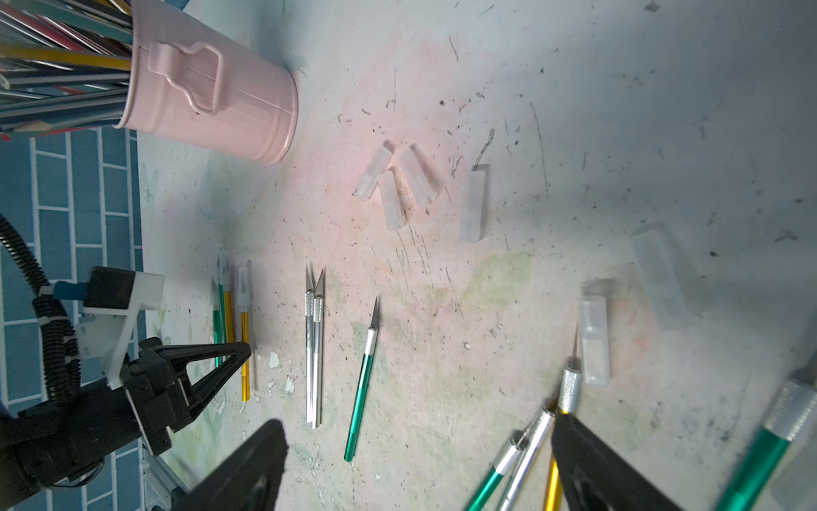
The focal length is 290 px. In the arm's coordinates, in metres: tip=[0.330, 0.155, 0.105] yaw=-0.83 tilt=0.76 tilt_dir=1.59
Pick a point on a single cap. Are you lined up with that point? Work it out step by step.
Single cap: pixel (472, 205)
Where the gripper would land if it went straight down: (505, 357)
Gap right in the picture: about -0.018 m
Gap up in the picture: about 0.086 m
Picture right, in the arm's axes = (cos(yaw), sin(yaw)) = (cos(-0.83), sin(-0.83)) = (0.675, -0.738)
Picture up, in the arm's axes = (-sin(yaw), cos(yaw)) = (0.738, 0.675)
Move = gap right * picture right + gap up * picture up = -0.018 * (0.675, -0.738) + 0.086 * (0.738, 0.675) = (0.051, 0.071) m
New position = tip + move = (0.330, 0.155) + (0.051, 0.071) = (0.381, 0.226) m
Distance to move = sqrt(0.051^2 + 0.071^2) = 0.087 m
Lined up (within 0.02 m)? 0.087 >= 0.02, so no
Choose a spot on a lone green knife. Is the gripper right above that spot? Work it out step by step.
Lone green knife: pixel (362, 380)
Where the gripper would land if it went straight down: (505, 357)
Gap right in the picture: about -0.114 m
Gap up in the picture: about -0.036 m
Picture right, in the arm's axes = (cos(yaw), sin(yaw)) = (cos(-0.83), sin(-0.83)) = (0.675, -0.738)
Picture up, in the arm's axes = (-sin(yaw), cos(yaw)) = (0.738, 0.675)
Move = gap right * picture right + gap up * picture up = -0.114 * (0.675, -0.738) + (-0.036) * (0.738, 0.675) = (-0.104, 0.060) m
New position = tip + move = (0.330, 0.155) + (-0.104, 0.060) = (0.226, 0.215) m
Distance to move = sqrt((-0.104)^2 + 0.060^2) = 0.120 m
Lined up (within 0.02 m)? 0.120 >= 0.02, so no
